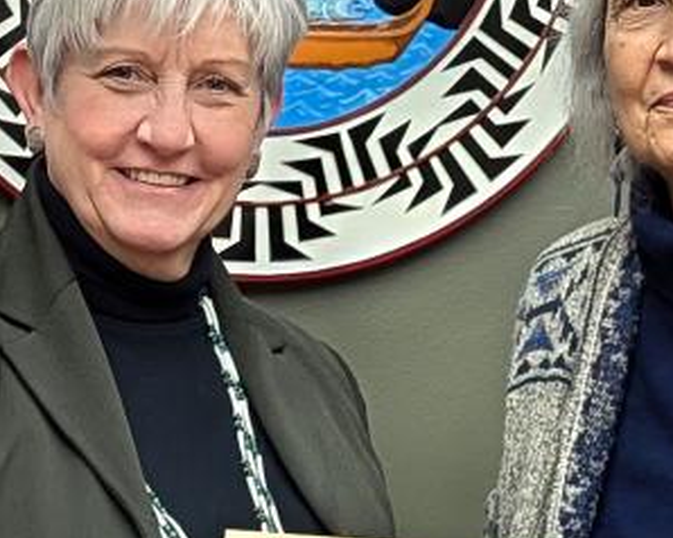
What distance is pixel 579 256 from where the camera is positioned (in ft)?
6.71

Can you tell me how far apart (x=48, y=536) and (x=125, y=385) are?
0.65ft

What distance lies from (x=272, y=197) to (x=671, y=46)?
122 cm

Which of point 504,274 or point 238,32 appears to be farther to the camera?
point 504,274

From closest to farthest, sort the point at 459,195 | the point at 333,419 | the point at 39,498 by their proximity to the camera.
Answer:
1. the point at 39,498
2. the point at 333,419
3. the point at 459,195

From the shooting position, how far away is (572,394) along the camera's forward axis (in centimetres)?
191

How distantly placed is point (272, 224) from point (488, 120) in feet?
1.16

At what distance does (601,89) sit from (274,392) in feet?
1.51

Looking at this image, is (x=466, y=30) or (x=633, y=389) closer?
(x=633, y=389)

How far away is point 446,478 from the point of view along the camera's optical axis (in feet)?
9.99

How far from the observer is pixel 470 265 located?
3.02m

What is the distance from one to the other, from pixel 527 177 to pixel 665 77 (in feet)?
3.77

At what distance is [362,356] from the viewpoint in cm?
304

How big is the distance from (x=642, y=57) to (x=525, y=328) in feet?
1.12

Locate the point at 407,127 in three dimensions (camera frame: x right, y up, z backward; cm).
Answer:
(10, 21, -297)

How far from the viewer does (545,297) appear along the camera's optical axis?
2.04 metres

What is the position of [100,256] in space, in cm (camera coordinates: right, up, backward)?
(-21, 1, -183)

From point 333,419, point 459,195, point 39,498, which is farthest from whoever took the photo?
point 459,195

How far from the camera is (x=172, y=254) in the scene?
1865mm

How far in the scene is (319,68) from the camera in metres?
2.98

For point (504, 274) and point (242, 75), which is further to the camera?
point (504, 274)

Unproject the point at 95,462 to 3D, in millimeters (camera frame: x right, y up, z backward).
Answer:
(-200, -161, -1691)

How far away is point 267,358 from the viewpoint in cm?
197
